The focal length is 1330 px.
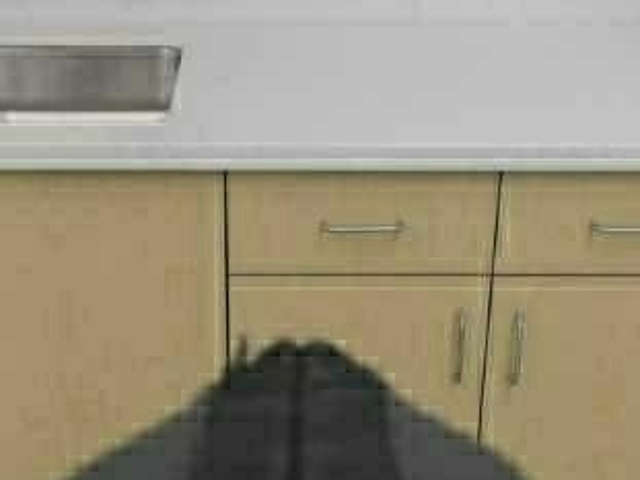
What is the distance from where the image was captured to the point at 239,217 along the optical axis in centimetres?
157.9

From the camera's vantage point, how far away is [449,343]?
1.65 metres

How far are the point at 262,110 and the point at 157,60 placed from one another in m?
0.34

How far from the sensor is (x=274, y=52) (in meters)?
1.88

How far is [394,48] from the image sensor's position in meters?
1.89

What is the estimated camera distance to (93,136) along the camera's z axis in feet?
5.07

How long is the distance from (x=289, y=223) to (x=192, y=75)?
30.5 centimetres

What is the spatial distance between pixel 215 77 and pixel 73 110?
0.953ft

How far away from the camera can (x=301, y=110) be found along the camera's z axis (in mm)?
1639

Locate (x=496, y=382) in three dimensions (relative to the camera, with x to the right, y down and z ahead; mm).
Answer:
(224, 180, 1671)

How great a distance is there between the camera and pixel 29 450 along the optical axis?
1.71 metres

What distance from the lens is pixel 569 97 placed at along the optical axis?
1.70 meters

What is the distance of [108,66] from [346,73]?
14.49 inches

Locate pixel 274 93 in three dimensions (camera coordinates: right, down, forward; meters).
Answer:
(-0.057, -0.186, 1.704)

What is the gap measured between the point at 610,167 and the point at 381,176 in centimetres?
26.6

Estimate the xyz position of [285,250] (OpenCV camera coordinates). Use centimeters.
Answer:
(-4.2, 1.3, 159.7)

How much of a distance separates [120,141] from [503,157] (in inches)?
17.32

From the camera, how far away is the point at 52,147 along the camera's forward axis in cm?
152.0
